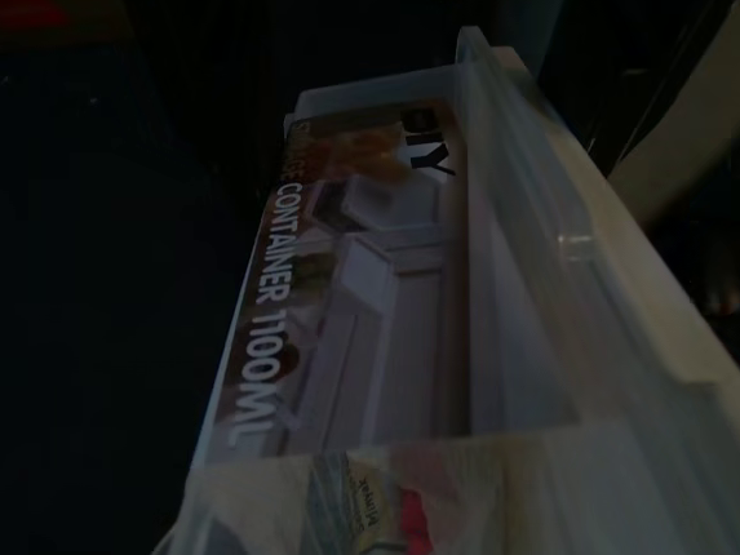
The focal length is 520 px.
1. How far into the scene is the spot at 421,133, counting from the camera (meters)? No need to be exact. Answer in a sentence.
The depth of the spot at 421,133 is 0.11 meters.
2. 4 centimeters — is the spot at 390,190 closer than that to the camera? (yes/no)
No.
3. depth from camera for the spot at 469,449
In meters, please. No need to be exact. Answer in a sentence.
The range from the camera to the spot at 469,449 is 0.07 meters.
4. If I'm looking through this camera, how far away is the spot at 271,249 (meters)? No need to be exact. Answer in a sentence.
From the viewpoint of this photo, the spot at 271,249 is 0.09 meters away.
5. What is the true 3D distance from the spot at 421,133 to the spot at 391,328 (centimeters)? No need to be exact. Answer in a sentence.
The spot at 421,133 and the spot at 391,328 sit about 5 centimeters from each other.
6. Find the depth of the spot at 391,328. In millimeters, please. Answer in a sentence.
The spot at 391,328 is at a depth of 80 millimeters.
